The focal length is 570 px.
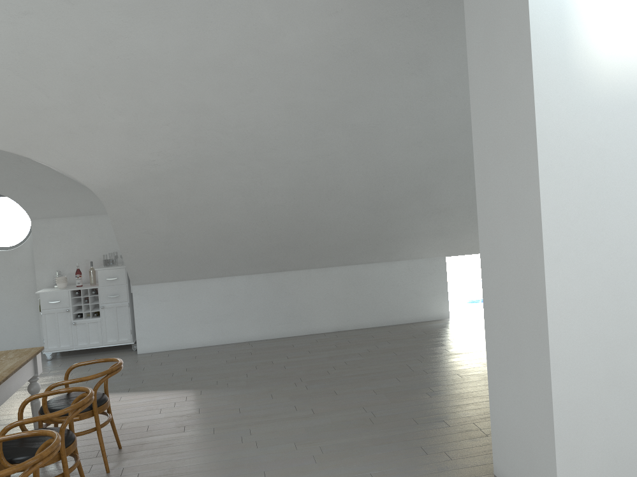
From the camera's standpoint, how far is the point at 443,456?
396cm

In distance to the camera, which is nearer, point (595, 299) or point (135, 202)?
point (595, 299)

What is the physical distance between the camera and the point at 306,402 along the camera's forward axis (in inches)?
205

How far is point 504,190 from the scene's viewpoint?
10.5ft

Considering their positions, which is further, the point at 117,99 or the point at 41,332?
the point at 41,332

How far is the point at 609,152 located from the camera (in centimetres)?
292

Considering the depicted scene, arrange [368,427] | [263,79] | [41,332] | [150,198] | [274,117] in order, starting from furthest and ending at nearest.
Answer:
[41,332], [150,198], [274,117], [263,79], [368,427]

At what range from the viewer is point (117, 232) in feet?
21.0

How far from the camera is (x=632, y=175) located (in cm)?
295

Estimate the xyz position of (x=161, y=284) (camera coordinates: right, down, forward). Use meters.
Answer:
(-2.09, 0.61, 7.49)

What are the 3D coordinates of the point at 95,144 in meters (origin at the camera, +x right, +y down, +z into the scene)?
(-2.07, -0.87, 5.22)

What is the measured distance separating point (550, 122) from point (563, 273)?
0.77 metres

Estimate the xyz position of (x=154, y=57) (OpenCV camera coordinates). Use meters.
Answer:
(-1.33, -1.47, 4.53)

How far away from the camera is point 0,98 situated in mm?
4611

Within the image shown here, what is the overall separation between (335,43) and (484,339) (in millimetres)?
4103

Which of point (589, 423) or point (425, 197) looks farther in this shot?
point (425, 197)

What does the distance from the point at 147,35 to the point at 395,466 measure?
12.0 ft

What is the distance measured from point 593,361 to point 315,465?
1990 mm

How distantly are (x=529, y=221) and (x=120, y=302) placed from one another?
19.8 feet

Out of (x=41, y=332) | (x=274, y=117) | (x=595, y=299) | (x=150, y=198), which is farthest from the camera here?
(x=41, y=332)

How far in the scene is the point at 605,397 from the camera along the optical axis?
298 cm

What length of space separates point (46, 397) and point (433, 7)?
4166mm

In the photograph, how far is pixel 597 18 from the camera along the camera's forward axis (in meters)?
2.88
